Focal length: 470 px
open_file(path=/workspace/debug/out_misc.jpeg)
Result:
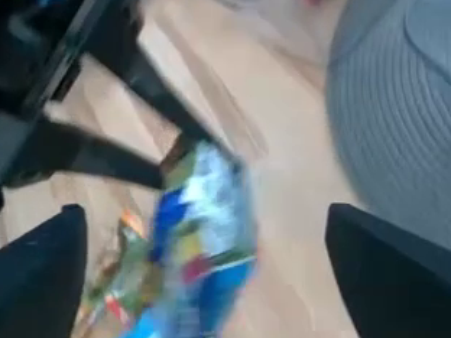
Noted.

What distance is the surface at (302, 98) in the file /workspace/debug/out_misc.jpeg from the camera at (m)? The depth is 0.381 metres.
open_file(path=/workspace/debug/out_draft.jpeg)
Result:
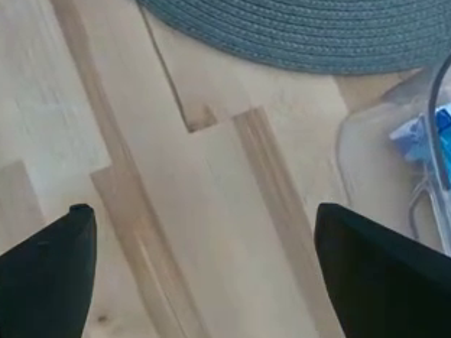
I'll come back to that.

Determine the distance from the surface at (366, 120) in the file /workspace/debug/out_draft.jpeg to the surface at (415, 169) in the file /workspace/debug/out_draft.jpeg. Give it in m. About 0.039 metres apart.
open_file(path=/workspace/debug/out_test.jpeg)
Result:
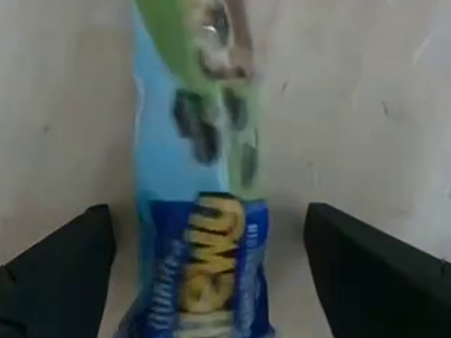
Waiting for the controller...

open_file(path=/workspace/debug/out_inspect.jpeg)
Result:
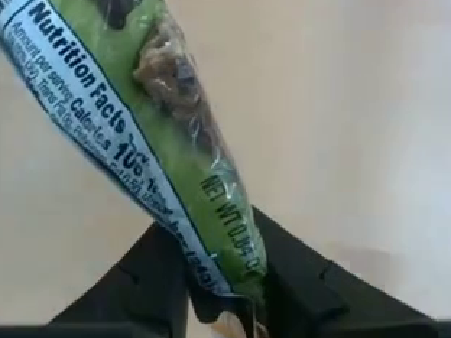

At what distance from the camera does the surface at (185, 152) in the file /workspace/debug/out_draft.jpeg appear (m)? About 0.257 metres from the camera.
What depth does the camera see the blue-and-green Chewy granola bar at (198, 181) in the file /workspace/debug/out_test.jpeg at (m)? Roughly 0.085 metres.
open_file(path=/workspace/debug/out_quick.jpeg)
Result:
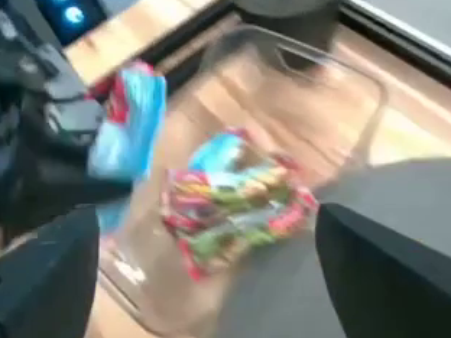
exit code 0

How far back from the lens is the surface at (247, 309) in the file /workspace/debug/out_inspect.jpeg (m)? Around 0.083 metres.
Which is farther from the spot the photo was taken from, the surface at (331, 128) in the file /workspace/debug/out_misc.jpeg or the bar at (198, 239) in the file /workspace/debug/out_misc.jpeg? It would be the surface at (331, 128) in the file /workspace/debug/out_misc.jpeg.
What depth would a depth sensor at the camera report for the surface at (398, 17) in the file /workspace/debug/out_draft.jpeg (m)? Close to 0.277 metres.
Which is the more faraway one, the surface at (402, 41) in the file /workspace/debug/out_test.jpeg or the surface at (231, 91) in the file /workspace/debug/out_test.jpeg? Probably the surface at (402, 41) in the file /workspace/debug/out_test.jpeg.
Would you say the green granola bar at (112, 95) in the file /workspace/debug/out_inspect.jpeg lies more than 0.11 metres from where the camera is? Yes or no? No
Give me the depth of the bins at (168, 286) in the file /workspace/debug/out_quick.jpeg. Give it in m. About 0.434 metres.
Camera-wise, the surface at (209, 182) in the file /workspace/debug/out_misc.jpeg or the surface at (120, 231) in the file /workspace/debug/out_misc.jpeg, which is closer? The surface at (209, 182) in the file /workspace/debug/out_misc.jpeg is closest.
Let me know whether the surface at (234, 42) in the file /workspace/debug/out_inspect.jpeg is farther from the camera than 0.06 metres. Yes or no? Yes
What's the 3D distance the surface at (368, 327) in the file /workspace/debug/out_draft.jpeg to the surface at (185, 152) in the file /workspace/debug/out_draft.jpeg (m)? That's roughly 0.178 metres.
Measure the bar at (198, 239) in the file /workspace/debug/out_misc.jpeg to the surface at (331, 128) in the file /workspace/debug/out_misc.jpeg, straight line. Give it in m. About 0.257 metres apart.
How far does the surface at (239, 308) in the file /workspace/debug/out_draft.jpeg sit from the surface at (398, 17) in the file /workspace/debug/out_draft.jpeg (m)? That's roughly 0.187 metres.
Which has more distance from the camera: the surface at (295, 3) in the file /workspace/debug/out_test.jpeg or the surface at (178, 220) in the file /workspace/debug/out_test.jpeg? The more distant is the surface at (295, 3) in the file /workspace/debug/out_test.jpeg.
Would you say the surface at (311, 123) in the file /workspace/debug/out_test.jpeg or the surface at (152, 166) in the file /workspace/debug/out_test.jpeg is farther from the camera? the surface at (311, 123) in the file /workspace/debug/out_test.jpeg
